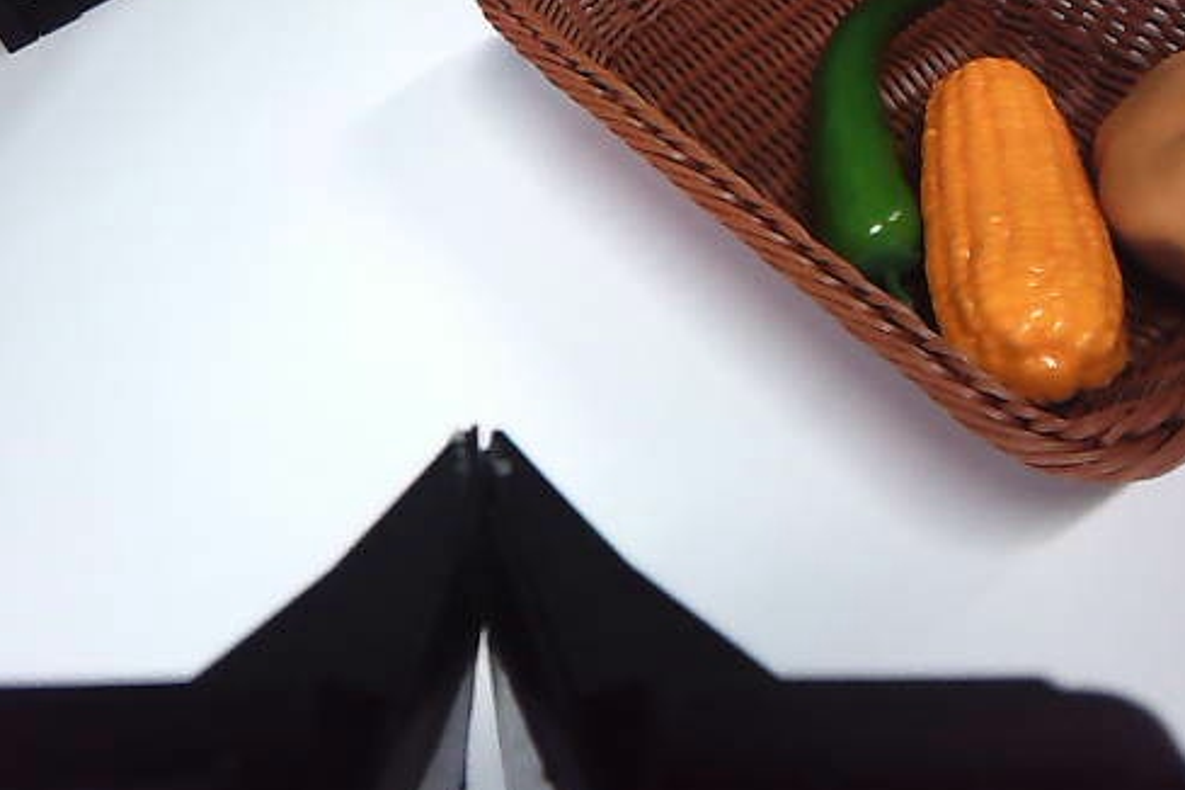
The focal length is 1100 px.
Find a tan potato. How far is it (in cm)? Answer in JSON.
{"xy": [1171, 170], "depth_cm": 30.3}
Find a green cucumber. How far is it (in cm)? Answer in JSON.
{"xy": [863, 127], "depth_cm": 37.5}
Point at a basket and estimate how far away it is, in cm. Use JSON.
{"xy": [657, 54], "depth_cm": 46.0}
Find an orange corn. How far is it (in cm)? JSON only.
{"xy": [1014, 229], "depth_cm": 31.2}
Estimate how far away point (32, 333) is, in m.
0.46
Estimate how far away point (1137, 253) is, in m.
0.32
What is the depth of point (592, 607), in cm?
8.8
